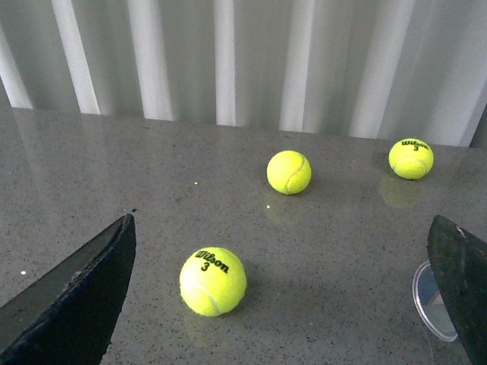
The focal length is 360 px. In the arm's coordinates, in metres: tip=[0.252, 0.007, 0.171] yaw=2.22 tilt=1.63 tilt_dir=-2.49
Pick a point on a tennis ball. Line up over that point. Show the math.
Tennis ball: pixel (212, 279)
Where the gripper would land: below the picture
Gap right in the picture ~ -0.036 m
Gap up in the picture ~ 0.176 m
Picture right, in the arm's axes = (cos(yaw), sin(yaw)) = (cos(2.22), sin(2.22)) = (-0.605, 0.797)
Picture up, in the arm's axes = (-sin(yaw), cos(yaw)) = (-0.797, -0.605)
Move = gap right * picture right + gap up * picture up = -0.036 * (-0.605, 0.797) + 0.176 * (-0.797, -0.605) = (-0.118, -0.135) m
Goal = tip + move = (0.252, 0.007) + (-0.118, -0.135) = (0.134, -0.128) m
Length of the move = sqrt((-0.118)**2 + (-0.135)**2) = 0.179 m
Lined up before the move (within 0.02 m)? 0.179 >= 0.02, so no
